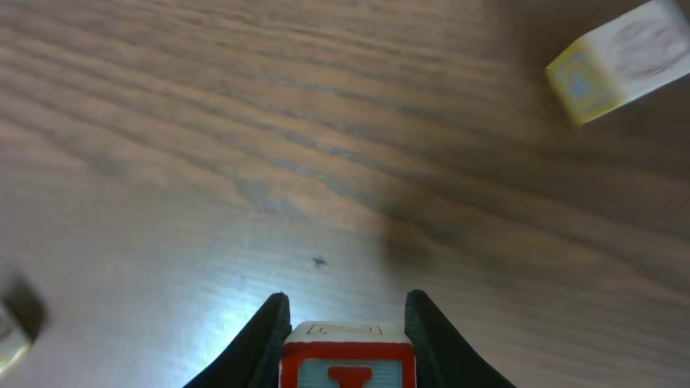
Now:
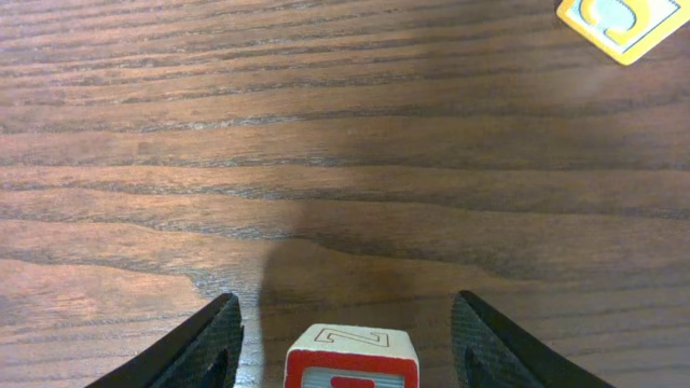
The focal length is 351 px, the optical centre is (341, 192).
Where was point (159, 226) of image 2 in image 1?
[221, 141]
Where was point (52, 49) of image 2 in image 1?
out of view
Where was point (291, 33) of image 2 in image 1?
[348, 27]
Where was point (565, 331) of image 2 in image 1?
[463, 287]
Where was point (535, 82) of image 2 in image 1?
[510, 117]
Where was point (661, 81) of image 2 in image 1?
[598, 143]
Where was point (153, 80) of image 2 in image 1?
[240, 33]
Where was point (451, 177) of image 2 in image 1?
[426, 166]
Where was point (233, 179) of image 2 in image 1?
[279, 123]
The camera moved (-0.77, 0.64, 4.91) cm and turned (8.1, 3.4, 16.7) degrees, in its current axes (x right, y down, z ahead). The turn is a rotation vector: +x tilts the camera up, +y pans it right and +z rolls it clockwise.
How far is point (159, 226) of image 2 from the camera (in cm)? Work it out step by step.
In image 1: (221, 141)
Lens distortion: small
Corrected for the turn = (221, 141) rotated by (-8.1, -3.4, -16.7) degrees = (195, 230)
Disparity in x = 195 − 159 = 36 px
Pixels from centre = 195 − 341 = -146 px
Depth = (focal length × move right − pixels from centre × move ahead) ÷ disparity = (351 × (-0.77) − (-146) × 4.91) ÷ 36 = (-270.27 − (-716.86)) ÷ 36 = 446.59 ÷ 36 = 12.4 cm
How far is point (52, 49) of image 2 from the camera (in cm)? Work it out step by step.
In image 1: out of view, so can't triangulate
Depth ≈ 13.7 cm
